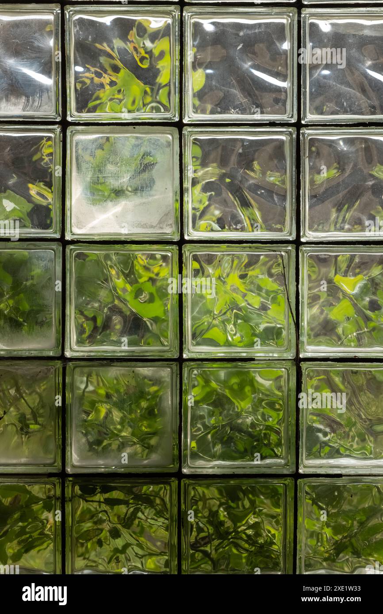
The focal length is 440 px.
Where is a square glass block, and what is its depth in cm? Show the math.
Pixel: (121, 63)
Opposite edges: (121, 119), (123, 6)
Size in the image = sqrt((123 - 121)^2 + (119 - 6)^2) = 113 px
Real size ≈ 18.8 cm
Distance = focal length * real size / size in the image = 440 * 18.8 / 113 = 73.2 cm
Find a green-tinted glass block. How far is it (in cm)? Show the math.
Pixel: (239, 417)
Opposite edges: (182, 446), (294, 388)
Size in the image = sqrt((294 - 182)^2 + (446 - 388)^2) = 126 px
Real size ≈ 21.6 cm
Distance = focal length * real size / size in the image = 440 * 21.6 / 126 = 75.4 cm
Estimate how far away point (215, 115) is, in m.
0.740
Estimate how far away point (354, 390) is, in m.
0.757
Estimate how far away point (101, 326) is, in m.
0.751
